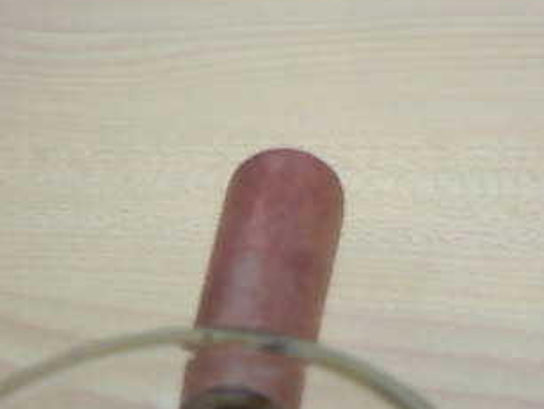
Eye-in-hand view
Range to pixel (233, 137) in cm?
21.6 centimetres.

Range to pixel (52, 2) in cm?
30.5 centimetres.

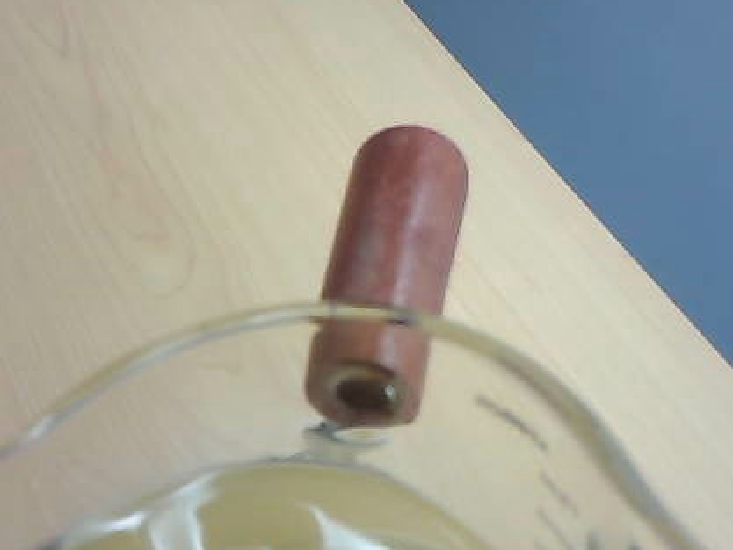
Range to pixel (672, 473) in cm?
49.2 centimetres.

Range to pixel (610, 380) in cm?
53.0 centimetres.

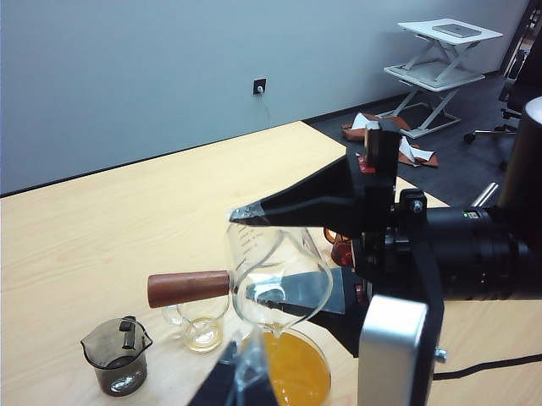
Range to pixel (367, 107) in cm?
323.8 centimetres.

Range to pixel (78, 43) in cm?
160.9 centimetres.

